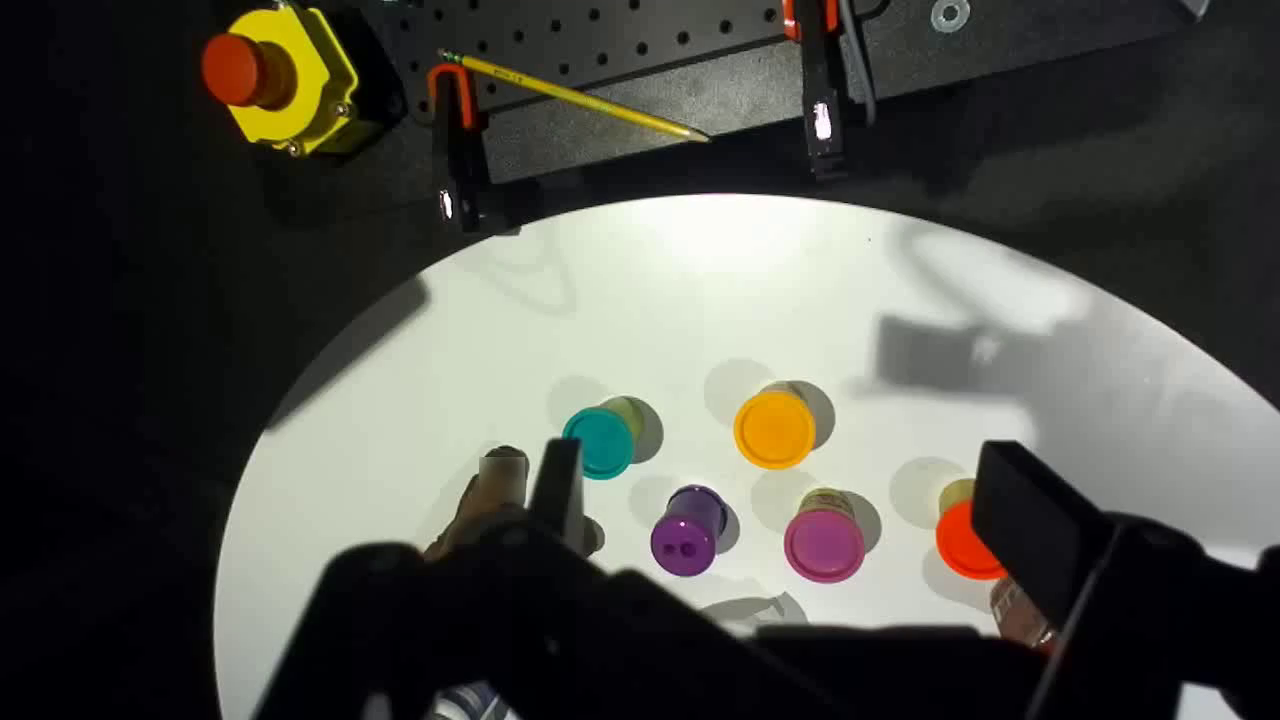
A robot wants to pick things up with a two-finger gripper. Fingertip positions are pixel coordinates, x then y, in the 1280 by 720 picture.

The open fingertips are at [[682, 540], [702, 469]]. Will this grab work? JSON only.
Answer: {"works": false, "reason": "finger_hits_object"}

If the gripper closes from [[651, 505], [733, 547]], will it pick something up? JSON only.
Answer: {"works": true}

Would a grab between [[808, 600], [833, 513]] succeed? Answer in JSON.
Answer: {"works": false, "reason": "finger_hits_object"}

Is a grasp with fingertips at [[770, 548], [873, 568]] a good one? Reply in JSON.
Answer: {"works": true}

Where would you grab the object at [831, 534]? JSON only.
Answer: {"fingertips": [[773, 520], [880, 537]]}

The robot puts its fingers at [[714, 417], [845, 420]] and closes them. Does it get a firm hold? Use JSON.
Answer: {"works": true}

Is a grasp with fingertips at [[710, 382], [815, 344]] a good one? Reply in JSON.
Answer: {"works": false, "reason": "slips"}

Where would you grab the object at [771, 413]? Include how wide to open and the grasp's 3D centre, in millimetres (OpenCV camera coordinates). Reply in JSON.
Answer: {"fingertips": [[727, 399], [830, 435]], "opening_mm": 72, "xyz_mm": [90, 36, 493]}

